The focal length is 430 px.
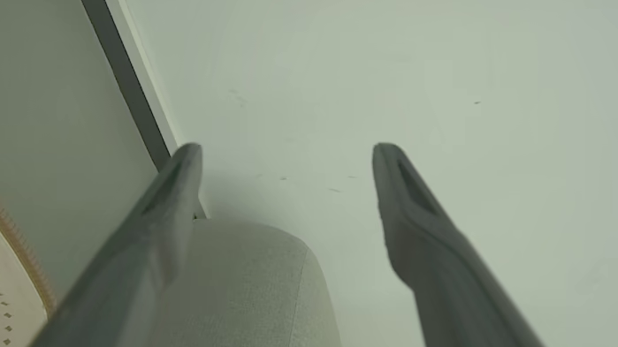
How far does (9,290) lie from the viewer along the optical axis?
1.182 ft

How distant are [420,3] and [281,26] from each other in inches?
7.60

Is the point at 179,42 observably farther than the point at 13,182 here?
Yes

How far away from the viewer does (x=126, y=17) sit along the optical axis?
0.627m

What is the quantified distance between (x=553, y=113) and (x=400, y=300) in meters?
0.487

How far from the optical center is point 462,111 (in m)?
0.662

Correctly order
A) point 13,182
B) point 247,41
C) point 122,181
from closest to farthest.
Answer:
1. point 13,182
2. point 247,41
3. point 122,181

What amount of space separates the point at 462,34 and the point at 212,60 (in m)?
0.366

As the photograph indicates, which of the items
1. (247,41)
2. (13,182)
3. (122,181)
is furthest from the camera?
(122,181)

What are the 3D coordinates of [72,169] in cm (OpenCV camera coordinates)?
(-36.3, -0.6, 63.8)

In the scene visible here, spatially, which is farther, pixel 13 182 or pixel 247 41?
pixel 247 41

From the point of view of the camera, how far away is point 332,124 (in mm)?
696

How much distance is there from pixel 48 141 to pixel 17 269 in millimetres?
308

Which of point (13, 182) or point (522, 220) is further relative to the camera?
point (522, 220)

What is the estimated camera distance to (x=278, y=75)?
655 mm

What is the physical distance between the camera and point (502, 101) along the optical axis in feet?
2.115

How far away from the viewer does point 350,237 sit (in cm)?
84.2

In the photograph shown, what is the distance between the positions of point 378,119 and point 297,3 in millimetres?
220

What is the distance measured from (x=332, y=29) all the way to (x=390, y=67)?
10.1cm

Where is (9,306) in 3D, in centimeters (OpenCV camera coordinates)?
(-26.9, 12.1, 37.3)

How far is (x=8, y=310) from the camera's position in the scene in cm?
37.6

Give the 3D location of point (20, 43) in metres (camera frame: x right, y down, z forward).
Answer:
(-0.390, -0.175, 0.543)

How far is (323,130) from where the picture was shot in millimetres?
706
